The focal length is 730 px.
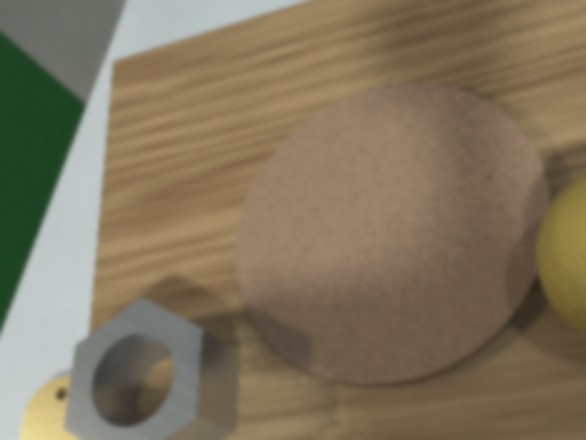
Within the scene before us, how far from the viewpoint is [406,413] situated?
0.570ft

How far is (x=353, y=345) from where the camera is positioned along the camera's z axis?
183 mm

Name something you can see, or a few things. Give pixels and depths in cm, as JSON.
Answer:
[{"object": "coaster", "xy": [393, 235], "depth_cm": 19.2}]

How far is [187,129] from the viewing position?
0.24 meters

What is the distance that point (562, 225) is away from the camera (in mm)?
142

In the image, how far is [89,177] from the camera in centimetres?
25.6
